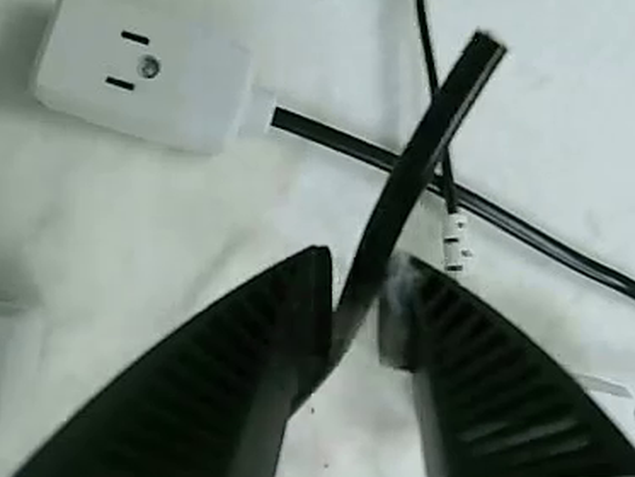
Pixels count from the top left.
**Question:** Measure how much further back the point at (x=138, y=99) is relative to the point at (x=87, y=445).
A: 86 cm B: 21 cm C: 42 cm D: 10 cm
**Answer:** D

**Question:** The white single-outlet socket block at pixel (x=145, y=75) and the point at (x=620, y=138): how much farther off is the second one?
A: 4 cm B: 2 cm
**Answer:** A

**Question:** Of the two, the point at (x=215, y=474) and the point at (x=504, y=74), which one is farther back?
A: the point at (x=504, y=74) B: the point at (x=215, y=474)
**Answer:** A

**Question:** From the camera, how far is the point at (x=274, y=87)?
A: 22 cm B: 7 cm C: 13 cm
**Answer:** A

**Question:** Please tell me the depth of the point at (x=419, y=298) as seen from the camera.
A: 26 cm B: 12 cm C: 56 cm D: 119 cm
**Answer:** B

